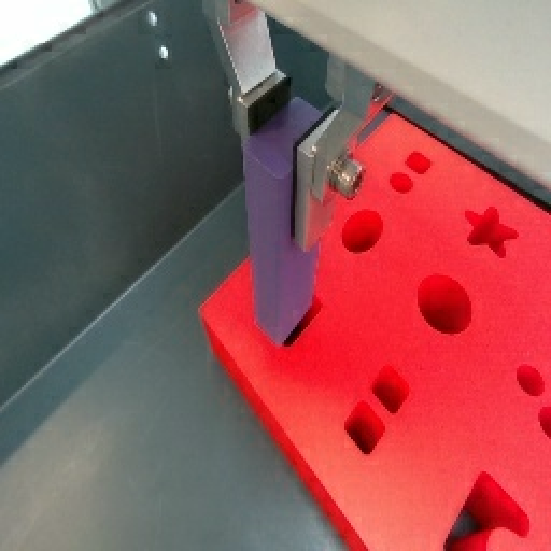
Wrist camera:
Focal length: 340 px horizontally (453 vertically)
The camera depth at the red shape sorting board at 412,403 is 19.7 cm.
